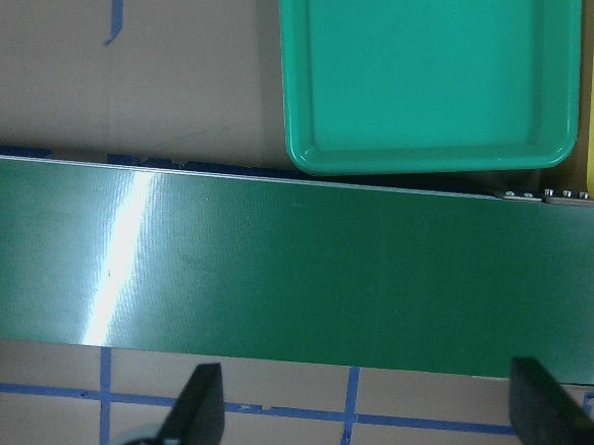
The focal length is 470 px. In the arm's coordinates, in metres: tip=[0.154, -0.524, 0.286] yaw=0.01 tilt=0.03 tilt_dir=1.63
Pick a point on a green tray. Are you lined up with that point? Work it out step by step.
Green tray: at (429, 63)
Spot straight below the gripper: (344, 250)
Error right in the image ≈ 0.081 m
Error up in the image ≈ 0.156 m
Image right, in the arm's axes = (cos(yaw), sin(yaw)) = (cos(0.01), sin(0.01)) = (1.000, 0.010)
Image up, in the arm's axes = (-sin(yaw), cos(yaw)) = (-0.010, 1.000)
Move = error right * image right + error up * image up = 0.081 * (1.000, 0.010) + 0.156 * (-0.010, 1.000) = (0.079, 0.157) m
New position = tip + move = (0.154, -0.524) + (0.079, 0.157) = (0.233, -0.367) m
Length of the move = sqrt(0.079^2 + 0.157^2) = 0.176 m
Lined up (within 0.02 m)? 0.176 >= 0.02, so no
